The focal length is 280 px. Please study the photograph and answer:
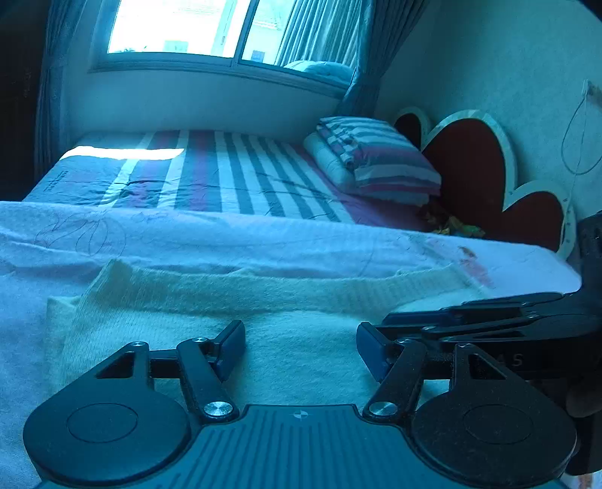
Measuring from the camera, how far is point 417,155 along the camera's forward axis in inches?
48.32

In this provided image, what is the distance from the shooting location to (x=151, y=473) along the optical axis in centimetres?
3.8

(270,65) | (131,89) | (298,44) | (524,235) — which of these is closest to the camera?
(524,235)

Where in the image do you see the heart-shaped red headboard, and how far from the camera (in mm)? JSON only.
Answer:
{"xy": [470, 157], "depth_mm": 1228}

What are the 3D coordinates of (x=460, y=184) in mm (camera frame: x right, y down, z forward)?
(868, -413, 1313)

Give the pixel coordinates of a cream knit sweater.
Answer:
(233, 301)

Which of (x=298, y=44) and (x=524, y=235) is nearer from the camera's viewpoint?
(x=524, y=235)

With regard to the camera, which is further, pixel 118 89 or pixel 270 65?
pixel 270 65

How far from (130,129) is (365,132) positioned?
1320 mm

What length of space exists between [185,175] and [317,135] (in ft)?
2.818

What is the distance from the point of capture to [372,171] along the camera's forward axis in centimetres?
114.7

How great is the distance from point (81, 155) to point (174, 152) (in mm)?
451

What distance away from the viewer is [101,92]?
1.066m

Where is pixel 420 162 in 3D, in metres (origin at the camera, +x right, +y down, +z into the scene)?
(0.577, -0.477, 1.217)

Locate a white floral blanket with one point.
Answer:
(188, 233)

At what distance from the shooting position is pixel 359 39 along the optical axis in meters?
1.345

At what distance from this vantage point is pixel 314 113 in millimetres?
1627

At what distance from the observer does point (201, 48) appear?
1.243 meters

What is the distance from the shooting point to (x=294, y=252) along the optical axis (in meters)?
0.232

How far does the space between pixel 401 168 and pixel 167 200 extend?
0.981m
